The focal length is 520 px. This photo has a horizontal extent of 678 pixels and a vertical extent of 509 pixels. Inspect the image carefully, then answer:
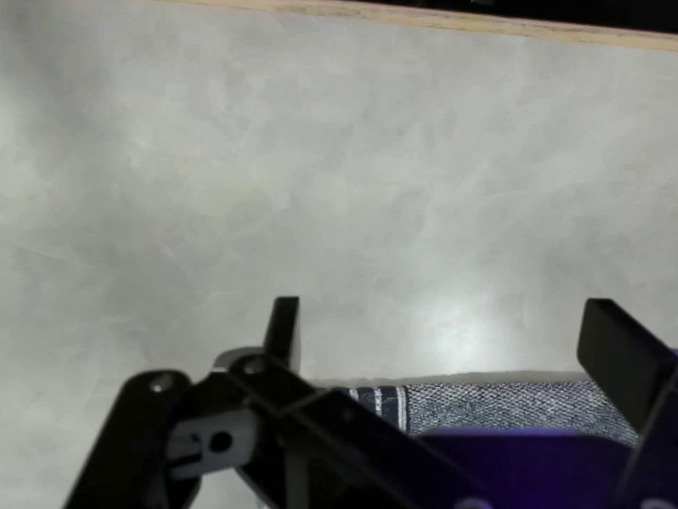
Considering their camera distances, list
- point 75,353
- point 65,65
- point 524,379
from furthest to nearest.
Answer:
point 524,379
point 75,353
point 65,65

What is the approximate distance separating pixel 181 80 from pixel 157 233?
0.109 meters

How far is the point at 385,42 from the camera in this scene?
352mm

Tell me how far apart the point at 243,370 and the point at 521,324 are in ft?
1.140

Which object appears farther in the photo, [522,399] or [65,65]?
[522,399]

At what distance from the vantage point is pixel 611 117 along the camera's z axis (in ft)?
1.229

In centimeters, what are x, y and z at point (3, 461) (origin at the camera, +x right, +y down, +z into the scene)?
(-27.0, 16.7, 42.2)

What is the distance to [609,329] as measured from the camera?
141mm

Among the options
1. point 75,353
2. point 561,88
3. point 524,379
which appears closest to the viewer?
point 561,88

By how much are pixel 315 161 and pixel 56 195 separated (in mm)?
183

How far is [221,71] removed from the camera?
35.1 centimetres

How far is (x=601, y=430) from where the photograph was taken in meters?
0.431

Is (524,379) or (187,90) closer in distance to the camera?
(187,90)

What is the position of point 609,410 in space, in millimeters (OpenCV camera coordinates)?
(223, 129, 425)

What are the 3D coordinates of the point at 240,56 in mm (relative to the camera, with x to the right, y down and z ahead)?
(-66, -133, 349)

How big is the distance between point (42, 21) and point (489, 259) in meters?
0.348

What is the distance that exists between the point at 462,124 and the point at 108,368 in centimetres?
32.5

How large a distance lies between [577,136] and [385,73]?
149mm

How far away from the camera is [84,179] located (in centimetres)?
36.5

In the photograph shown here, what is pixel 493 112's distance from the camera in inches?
14.52

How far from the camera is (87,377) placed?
0.406 metres

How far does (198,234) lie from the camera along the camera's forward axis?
0.381 m

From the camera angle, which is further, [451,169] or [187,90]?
[451,169]
